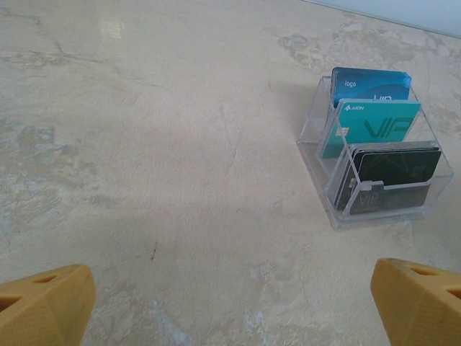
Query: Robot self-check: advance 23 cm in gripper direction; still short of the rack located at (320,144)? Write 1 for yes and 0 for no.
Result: 0
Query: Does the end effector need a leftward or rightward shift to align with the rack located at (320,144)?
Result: Right.
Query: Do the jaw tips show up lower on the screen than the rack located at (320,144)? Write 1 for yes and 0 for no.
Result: 1.
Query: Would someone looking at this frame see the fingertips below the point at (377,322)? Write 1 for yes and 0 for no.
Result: 0.
